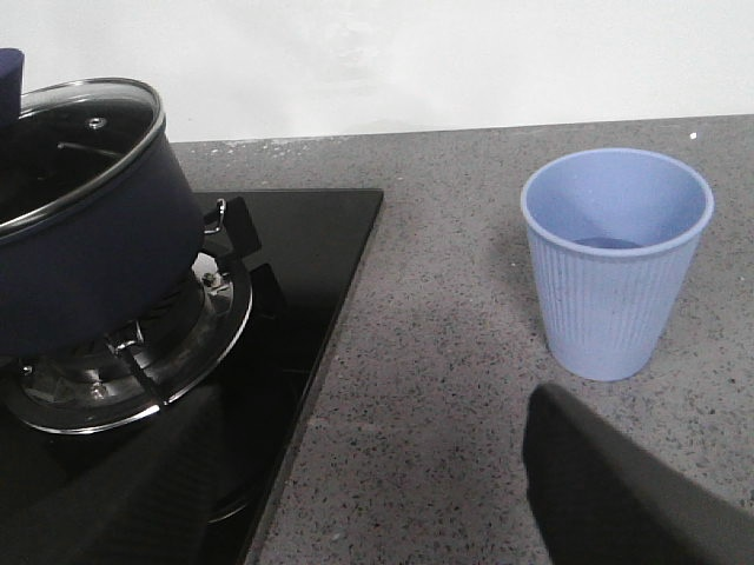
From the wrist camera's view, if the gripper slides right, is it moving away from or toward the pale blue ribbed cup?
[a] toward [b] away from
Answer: [a]
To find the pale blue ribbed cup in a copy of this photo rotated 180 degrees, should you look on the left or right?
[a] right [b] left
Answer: [b]
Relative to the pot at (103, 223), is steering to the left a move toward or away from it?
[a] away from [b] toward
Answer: [b]
